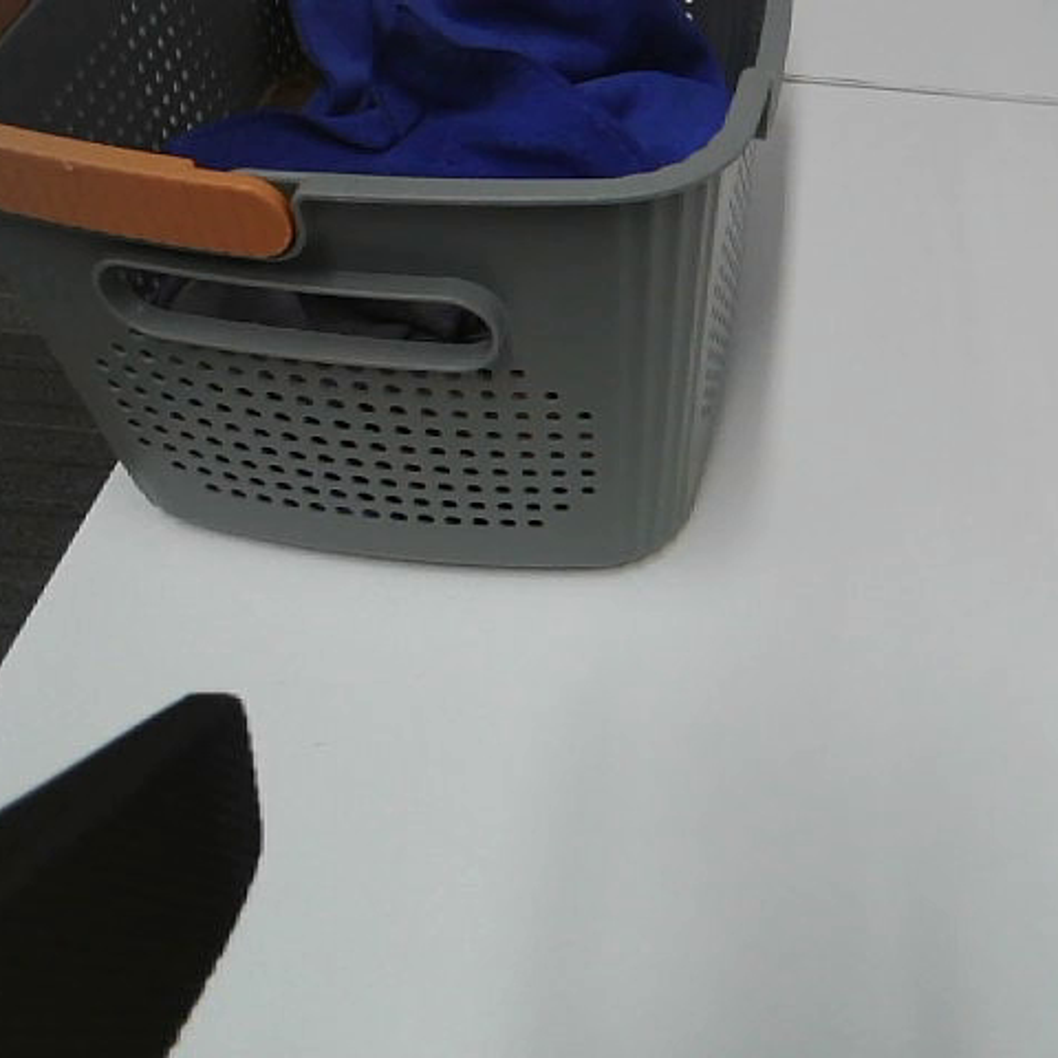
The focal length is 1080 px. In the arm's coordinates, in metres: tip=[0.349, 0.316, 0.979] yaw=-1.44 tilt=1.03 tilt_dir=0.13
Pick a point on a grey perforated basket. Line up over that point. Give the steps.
Grey perforated basket: at (424, 417)
Spot straight below the gripper: below the picture
Offset right in the picture ≈ -0.081 m
Offset up in the picture ≈ 0.186 m
Picture right, in the arm's axes = (cos(yaw), sin(yaw)) = (cos(-1.44), sin(-1.44)) = (0.130, -0.991)
Picture up, in the arm's axes = (-sin(yaw), cos(yaw)) = (0.991, 0.130)
Move = offset right × picture right + offset up × picture up = -0.081 × (0.130, -0.991) + 0.186 × (0.991, 0.130) = (0.174, 0.104) m
New position = tip + move = (0.349, 0.316) + (0.174, 0.104) = (0.523, 0.420) m
Length of the move = √(0.174² + 0.104²) = 0.203 m
Lined up before the move (within 0.02 m)? 0.203 ≥ 0.02, so no
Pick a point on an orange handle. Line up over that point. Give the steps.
Orange handle: at (128, 188)
Spot straight below the gripper: below the picture
Offset right in the picture ≈ -0.143 m
Offset up in the picture ≈ 0.185 m
Picture right, in the arm's axes = (cos(yaw), sin(yaw)) = (cos(-1.44), sin(-1.44)) = (0.130, -0.991)
Picture up, in the arm's axes = (-sin(yaw), cos(yaw)) = (0.991, 0.130)
Move = offset right × picture right + offset up × picture up = -0.143 × (0.130, -0.991) + 0.185 × (0.991, 0.130) = (0.165, 0.166) m
New position = tip + move = (0.349, 0.316) + (0.165, 0.166) = (0.514, 0.482) m
Length of the move = √(0.165² + 0.166²) = 0.234 m
Lined up before the move (within 0.02 m)? 0.234 ≥ 0.02, so no
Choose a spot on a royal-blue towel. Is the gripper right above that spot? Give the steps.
Royal-blue towel: at (503, 87)
Spot straight below the gripper: below the picture
Offset right in the picture ≈ -0.078 m
Offset up in the picture ≈ 0.395 m
Picture right, in the arm's axes = (cos(yaw), sin(yaw)) = (cos(-1.44), sin(-1.44)) = (0.130, -0.991)
Picture up, in the arm's axes = (-sin(yaw), cos(yaw)) = (0.991, 0.130)
Move = offset right × picture right + offset up × picture up = -0.078 × (0.130, -0.991) + 0.395 × (0.991, 0.130) = (0.381, 0.129) m
New position = tip + move = (0.349, 0.316) + (0.381, 0.129) = (0.730, 0.445) m
Length of the move = √(0.381² + 0.129²) = 0.402 m
Lined up (within 0.02 m)? 0.402 ≥ 0.02, so no
